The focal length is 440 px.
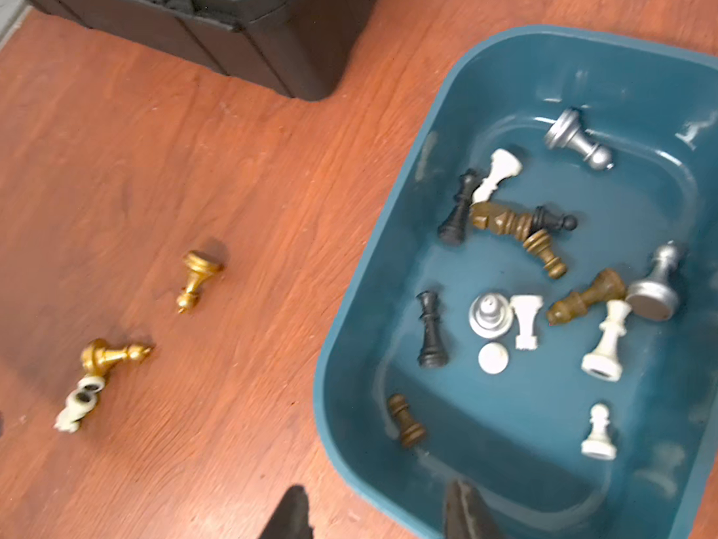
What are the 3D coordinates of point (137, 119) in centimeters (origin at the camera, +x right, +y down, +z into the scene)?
(-19.8, -12.6, 41.1)

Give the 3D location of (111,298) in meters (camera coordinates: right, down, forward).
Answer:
(-0.194, 0.021, 0.362)

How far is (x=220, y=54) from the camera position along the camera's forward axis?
1.137 feet

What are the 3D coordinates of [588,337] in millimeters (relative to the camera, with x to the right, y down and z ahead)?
(130, 36, 241)

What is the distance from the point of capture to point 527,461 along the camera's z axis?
235mm

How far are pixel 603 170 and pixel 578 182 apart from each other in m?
0.016

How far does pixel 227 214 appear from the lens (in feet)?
1.146

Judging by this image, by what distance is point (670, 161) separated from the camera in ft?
0.819

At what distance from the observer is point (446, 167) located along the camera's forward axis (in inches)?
10.51

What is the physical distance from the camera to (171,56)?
0.421 m

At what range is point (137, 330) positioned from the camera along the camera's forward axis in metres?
0.346

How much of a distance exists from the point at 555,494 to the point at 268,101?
330 mm

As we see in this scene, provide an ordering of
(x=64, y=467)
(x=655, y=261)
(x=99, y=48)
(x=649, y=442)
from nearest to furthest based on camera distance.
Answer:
(x=649, y=442)
(x=655, y=261)
(x=64, y=467)
(x=99, y=48)

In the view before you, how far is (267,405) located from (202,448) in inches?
2.05

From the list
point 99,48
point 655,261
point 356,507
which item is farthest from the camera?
point 99,48

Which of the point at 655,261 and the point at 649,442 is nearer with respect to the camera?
the point at 649,442

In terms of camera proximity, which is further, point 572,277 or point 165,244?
point 165,244

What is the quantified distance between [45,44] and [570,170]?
538 mm

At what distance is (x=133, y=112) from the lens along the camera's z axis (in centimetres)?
41.6

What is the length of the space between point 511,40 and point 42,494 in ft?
1.380

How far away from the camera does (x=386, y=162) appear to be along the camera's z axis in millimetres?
316

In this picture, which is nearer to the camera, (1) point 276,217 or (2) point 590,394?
(2) point 590,394

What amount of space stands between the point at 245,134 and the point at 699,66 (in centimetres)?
30.5
